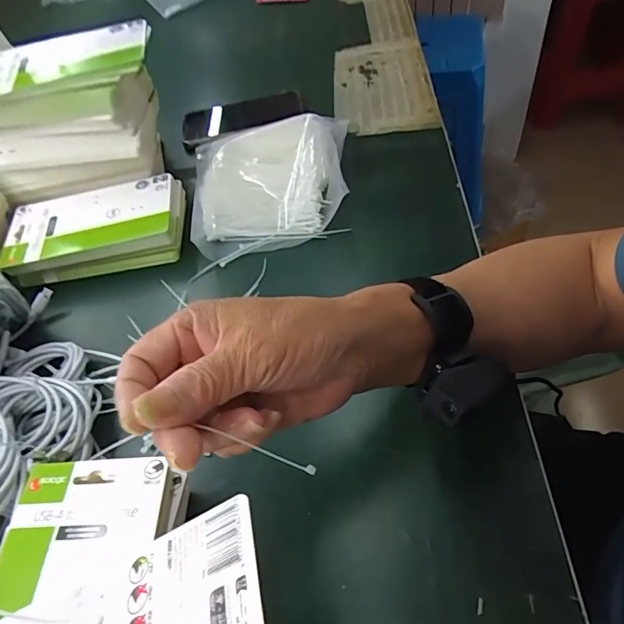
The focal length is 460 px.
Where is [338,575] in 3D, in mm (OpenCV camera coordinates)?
(18, 175, 285)

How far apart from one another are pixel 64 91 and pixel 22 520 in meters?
0.418

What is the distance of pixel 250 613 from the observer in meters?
0.159

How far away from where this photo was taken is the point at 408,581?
0.279 m

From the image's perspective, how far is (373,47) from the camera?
2.403 feet

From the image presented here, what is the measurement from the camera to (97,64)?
515 mm

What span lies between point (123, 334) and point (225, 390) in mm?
331

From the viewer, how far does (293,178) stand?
0.519m

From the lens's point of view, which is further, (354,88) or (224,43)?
(224,43)

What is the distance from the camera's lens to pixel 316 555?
11.58 inches

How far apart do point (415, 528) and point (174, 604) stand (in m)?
0.183

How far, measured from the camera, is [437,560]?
28.6 centimetres

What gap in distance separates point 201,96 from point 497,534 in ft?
2.945

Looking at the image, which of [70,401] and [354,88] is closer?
[70,401]

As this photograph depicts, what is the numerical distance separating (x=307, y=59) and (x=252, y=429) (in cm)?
72.1

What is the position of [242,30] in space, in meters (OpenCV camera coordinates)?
(-0.112, -0.464, 0.850)

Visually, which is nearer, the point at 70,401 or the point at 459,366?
the point at 459,366

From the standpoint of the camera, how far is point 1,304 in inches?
16.87

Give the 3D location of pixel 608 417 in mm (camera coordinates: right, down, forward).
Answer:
(565, 203, 831)

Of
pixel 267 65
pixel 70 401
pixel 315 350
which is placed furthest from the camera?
pixel 267 65

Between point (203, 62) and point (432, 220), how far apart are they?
2.063 feet

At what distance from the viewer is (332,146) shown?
0.531 meters

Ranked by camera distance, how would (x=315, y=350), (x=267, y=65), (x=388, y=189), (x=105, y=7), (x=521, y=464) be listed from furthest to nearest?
(x=105, y=7)
(x=267, y=65)
(x=388, y=189)
(x=521, y=464)
(x=315, y=350)
